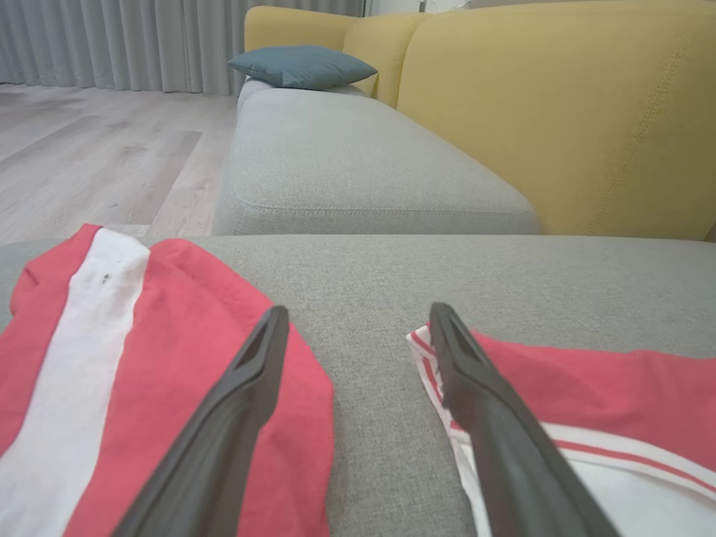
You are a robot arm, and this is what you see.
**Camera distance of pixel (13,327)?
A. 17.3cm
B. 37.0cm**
A. 17.3cm

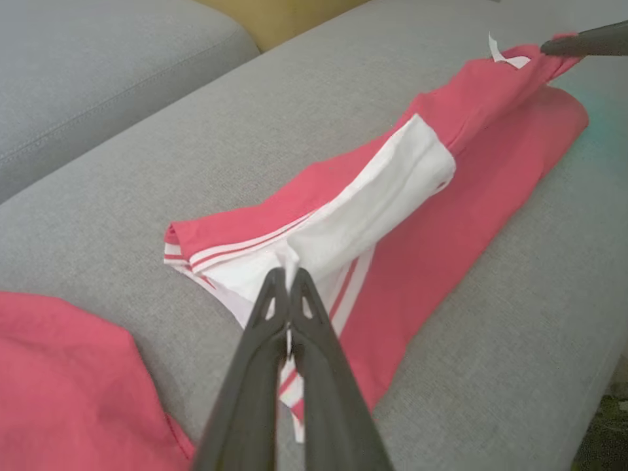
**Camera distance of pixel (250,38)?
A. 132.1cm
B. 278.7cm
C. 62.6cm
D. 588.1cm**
C. 62.6cm

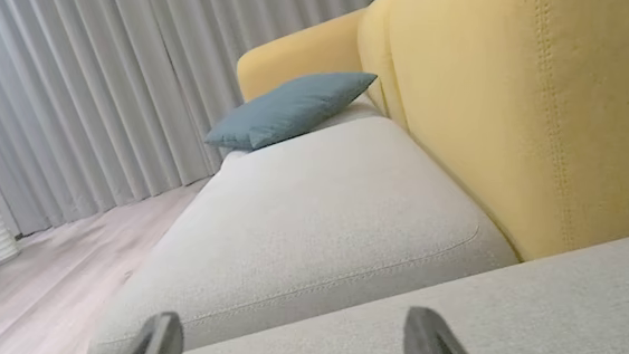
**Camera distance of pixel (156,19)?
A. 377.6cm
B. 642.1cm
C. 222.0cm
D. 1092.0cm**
A. 377.6cm

